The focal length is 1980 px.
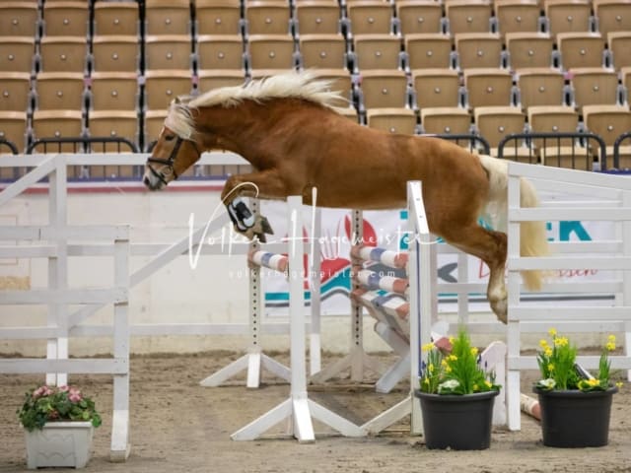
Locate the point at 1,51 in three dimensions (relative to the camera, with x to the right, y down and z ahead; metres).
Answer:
(-3.12, -1.84, 19.66)

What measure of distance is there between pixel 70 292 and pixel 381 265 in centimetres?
708

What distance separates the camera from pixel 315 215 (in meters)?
13.2

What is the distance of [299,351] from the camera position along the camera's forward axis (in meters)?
9.97

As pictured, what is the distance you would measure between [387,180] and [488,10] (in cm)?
957

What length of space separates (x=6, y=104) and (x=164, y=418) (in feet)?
26.6

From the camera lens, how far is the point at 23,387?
1368 centimetres

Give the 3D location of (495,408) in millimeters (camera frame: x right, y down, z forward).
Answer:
(950, 908, 10443)

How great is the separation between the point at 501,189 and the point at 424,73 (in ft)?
22.6

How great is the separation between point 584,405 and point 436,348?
2.80ft

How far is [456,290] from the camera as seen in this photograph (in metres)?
12.3

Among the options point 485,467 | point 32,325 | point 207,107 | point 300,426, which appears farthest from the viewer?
point 32,325

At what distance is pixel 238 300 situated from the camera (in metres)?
16.2

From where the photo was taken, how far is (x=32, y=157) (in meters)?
12.9

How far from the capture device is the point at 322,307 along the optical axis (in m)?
16.3

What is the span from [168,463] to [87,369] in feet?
2.18

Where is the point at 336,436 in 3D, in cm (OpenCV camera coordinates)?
(11, 102, 1009)

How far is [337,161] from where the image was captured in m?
12.3

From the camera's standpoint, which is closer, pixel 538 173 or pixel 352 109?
pixel 538 173

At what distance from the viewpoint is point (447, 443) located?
29.7 ft

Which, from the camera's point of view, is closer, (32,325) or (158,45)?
(32,325)

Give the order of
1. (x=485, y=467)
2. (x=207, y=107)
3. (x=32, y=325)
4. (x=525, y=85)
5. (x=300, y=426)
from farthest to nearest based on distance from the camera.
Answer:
1. (x=525, y=85)
2. (x=32, y=325)
3. (x=207, y=107)
4. (x=300, y=426)
5. (x=485, y=467)

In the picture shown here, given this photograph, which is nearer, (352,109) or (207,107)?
(207,107)
